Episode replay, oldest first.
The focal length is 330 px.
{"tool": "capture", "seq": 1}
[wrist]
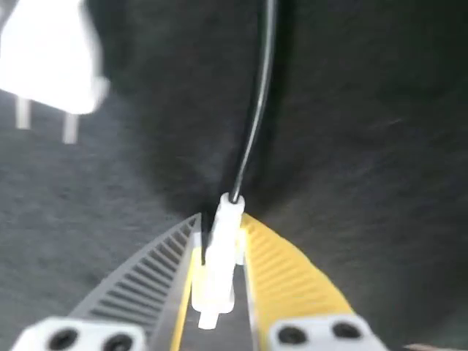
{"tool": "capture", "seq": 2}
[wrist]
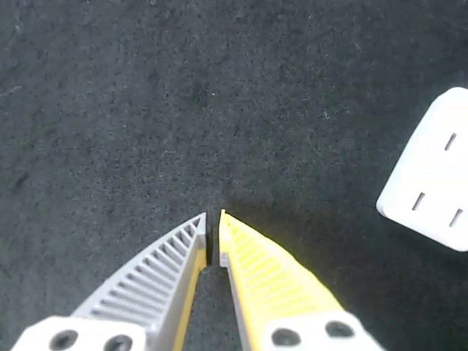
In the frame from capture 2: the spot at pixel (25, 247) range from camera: 14.1 centimetres
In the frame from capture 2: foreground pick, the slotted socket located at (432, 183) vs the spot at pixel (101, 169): The slotted socket located at (432, 183)
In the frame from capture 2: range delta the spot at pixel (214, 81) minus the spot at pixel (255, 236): 3.1 centimetres
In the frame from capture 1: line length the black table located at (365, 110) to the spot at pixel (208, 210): 6.0 centimetres
